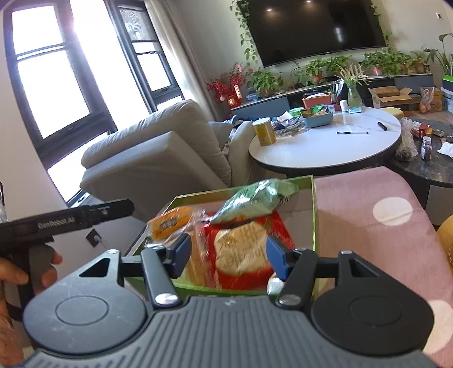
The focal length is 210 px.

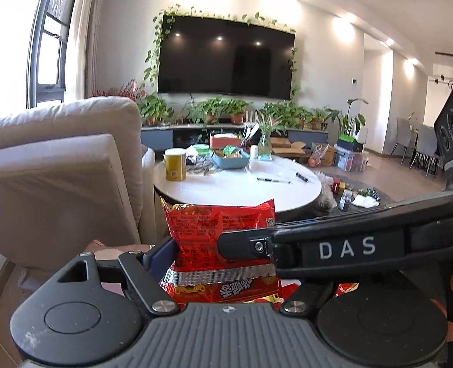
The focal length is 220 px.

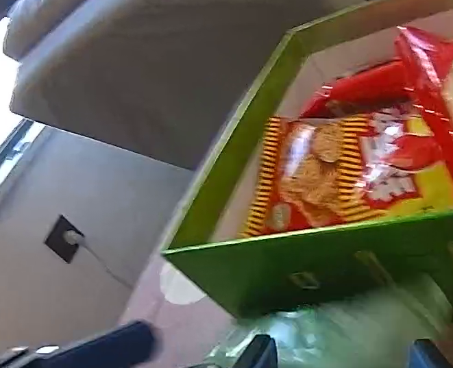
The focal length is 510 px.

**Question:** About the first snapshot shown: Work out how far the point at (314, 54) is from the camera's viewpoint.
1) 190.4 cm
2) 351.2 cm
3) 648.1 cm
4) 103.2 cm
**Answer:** 1)

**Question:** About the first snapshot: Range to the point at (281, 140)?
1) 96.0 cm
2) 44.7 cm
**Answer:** 1)

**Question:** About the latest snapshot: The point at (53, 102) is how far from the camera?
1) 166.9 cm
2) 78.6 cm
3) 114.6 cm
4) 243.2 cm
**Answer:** 2)

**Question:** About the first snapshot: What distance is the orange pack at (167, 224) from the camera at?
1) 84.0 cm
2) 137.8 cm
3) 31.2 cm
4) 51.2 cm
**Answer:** 3)

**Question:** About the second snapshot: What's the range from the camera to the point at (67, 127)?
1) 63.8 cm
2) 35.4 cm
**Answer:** 2)

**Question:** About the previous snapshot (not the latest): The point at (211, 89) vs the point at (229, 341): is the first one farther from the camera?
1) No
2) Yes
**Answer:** 2)

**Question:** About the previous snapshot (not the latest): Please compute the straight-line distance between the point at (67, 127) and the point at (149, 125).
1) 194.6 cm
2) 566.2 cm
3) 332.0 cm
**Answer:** 1)

